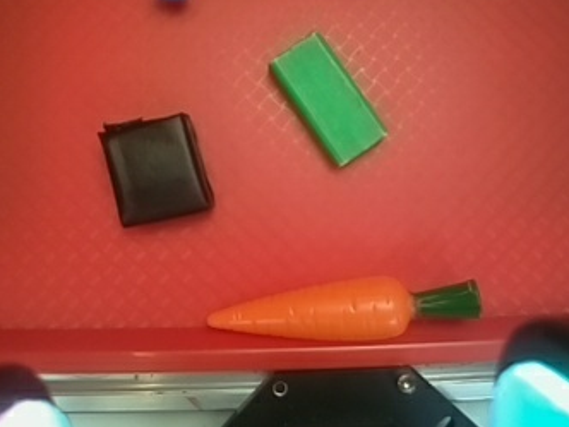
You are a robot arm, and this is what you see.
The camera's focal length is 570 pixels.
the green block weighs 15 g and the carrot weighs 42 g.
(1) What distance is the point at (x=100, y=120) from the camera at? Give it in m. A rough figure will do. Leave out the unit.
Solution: 0.29
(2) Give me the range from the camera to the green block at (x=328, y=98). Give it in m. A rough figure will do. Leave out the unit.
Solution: 0.28
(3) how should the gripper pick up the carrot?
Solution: grip it across the thick part of its body, near the middle, so it stays balanced.
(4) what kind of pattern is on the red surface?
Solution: a fine crisscross texture
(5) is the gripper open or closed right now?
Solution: it looks open, with the fingertips far apart at the two bottom corners.
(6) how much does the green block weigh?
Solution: 15 g
